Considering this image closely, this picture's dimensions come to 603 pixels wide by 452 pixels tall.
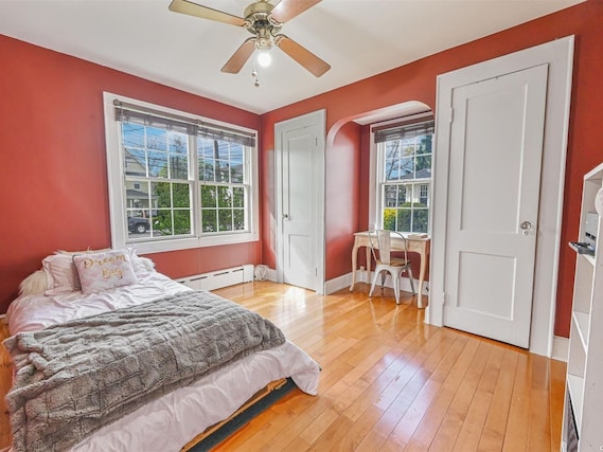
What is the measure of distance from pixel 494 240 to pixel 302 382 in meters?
1.89

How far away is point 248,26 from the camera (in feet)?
5.74

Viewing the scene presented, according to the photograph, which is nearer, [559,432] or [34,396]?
[34,396]

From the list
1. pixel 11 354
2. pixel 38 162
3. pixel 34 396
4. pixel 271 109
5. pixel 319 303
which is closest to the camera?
pixel 34 396

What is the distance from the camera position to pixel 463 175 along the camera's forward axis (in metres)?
2.42

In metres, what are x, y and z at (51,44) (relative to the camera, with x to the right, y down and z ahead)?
(-2.12, -1.54, 2.32)

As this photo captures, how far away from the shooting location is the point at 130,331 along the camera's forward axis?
4.66ft

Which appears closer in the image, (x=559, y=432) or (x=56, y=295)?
(x=559, y=432)

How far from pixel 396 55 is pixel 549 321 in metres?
2.53

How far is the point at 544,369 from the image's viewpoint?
1.97 meters

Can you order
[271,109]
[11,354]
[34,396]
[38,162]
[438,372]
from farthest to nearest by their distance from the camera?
[271,109] > [38,162] > [438,372] > [11,354] > [34,396]

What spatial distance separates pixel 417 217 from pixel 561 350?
1.91 meters

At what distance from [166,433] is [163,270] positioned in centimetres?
231

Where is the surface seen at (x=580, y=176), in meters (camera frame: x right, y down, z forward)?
(1.96, -0.35, 1.97)

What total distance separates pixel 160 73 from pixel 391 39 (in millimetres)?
2261

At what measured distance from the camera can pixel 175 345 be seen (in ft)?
4.37

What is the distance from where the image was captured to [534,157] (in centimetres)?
210

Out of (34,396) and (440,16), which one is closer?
(34,396)

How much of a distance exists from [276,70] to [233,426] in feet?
9.54

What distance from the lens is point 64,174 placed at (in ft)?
8.18

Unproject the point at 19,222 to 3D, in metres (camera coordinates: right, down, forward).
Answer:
(-2.37, -0.03, 2.30)

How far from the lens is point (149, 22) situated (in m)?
2.04

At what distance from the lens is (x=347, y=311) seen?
3025 millimetres
